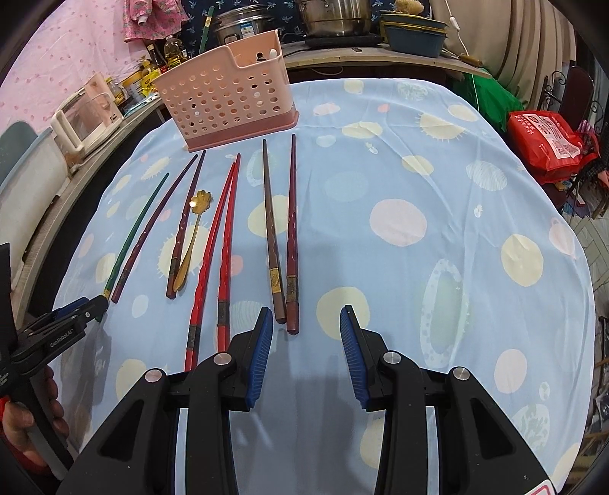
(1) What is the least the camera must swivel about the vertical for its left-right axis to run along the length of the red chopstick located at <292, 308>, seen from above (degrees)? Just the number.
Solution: 89
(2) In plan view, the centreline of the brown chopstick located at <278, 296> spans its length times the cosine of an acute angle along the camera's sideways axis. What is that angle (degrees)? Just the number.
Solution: 84
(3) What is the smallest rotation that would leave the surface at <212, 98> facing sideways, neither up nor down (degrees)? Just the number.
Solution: 1
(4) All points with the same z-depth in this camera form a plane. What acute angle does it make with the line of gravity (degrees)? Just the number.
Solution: 54
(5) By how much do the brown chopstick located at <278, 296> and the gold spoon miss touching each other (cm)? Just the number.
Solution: 7.0
